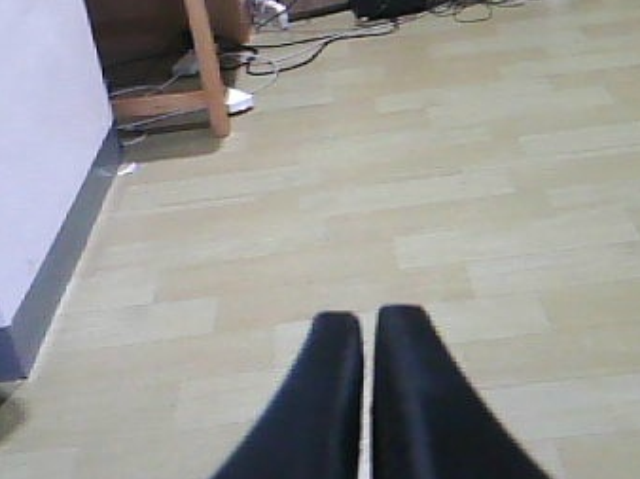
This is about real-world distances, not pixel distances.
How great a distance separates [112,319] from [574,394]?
0.860m

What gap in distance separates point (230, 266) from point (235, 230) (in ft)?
0.472

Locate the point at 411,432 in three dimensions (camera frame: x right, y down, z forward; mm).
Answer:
(9, 19, 93)

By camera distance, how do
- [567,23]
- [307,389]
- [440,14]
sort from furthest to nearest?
1. [440,14]
2. [567,23]
3. [307,389]

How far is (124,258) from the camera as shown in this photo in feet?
6.566

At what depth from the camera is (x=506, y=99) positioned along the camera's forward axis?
2.452 metres

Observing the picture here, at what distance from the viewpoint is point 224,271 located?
1.900 metres

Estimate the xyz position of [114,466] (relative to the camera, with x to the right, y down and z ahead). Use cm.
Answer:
(-30.5, 33.6, 147.6)

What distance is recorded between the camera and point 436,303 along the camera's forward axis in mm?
1693

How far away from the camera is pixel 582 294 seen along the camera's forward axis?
166.7 cm

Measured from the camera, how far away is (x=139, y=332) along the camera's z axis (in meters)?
1.762

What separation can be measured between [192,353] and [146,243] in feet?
1.419

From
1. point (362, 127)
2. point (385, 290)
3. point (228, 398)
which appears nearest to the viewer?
point (228, 398)

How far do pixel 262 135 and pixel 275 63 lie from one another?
0.557 meters

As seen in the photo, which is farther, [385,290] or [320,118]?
[320,118]

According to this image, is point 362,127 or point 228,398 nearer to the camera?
point 228,398

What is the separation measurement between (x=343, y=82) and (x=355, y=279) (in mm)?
1040

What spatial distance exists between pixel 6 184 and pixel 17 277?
164mm

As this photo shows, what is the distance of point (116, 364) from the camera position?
1.690m

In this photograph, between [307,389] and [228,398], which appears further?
[228,398]

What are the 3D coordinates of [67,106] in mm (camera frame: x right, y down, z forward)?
(-548, -289, 2053)

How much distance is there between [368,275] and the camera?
1812 mm

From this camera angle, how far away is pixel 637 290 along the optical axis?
5.429 ft
